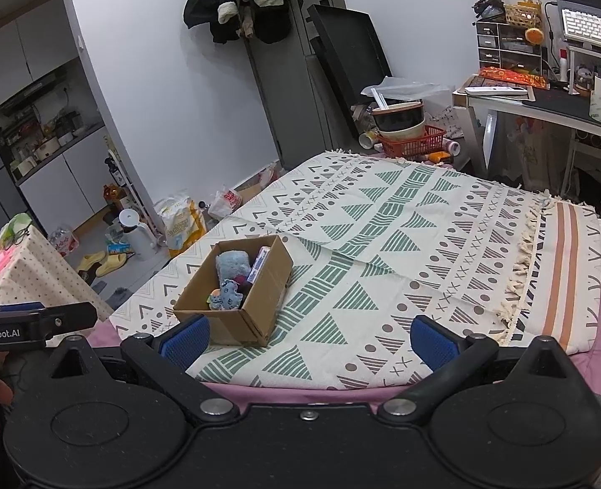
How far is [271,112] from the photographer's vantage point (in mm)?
1823

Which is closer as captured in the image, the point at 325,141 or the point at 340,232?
the point at 340,232

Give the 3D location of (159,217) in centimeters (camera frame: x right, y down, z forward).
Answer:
(-71.7, -13.7, 147.2)

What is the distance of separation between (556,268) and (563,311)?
0.105 metres

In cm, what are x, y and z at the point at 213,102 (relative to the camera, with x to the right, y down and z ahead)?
(-49.0, -79.1, 157.4)

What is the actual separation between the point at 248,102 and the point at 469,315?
172.6 centimetres

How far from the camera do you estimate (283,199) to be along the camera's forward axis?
0.853 meters

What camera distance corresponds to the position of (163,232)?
1555 mm

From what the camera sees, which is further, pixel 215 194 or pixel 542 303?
pixel 215 194

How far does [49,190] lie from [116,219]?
75.7 cm

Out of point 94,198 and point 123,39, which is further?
point 94,198

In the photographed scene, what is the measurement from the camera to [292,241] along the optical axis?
689 mm

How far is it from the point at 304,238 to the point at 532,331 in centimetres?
50.3

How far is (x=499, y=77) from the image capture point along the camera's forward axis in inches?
25.60

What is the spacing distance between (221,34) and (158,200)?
94.2 cm

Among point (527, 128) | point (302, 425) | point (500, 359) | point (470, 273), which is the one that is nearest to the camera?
point (302, 425)

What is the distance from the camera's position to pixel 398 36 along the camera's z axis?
3.249 feet

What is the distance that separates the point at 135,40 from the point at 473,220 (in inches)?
63.17

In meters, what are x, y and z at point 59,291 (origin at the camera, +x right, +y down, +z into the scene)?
(-0.683, 0.133, 0.683)

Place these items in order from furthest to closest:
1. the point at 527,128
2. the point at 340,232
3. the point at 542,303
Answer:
the point at 527,128, the point at 340,232, the point at 542,303

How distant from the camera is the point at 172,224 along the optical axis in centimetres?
144.8

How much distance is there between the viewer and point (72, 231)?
2088mm

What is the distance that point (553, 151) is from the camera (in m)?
0.707
